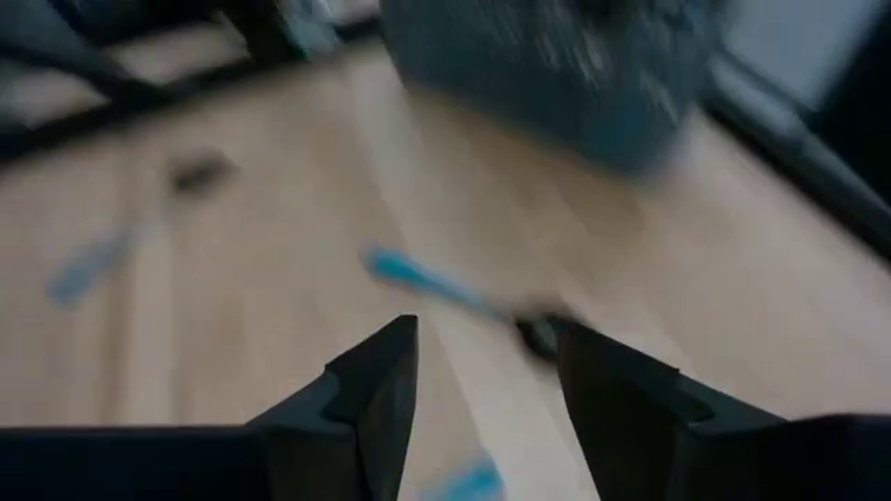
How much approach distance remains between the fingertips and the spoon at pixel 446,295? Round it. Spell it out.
Twenty-one centimetres.
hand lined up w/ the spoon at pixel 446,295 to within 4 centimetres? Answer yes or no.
No.
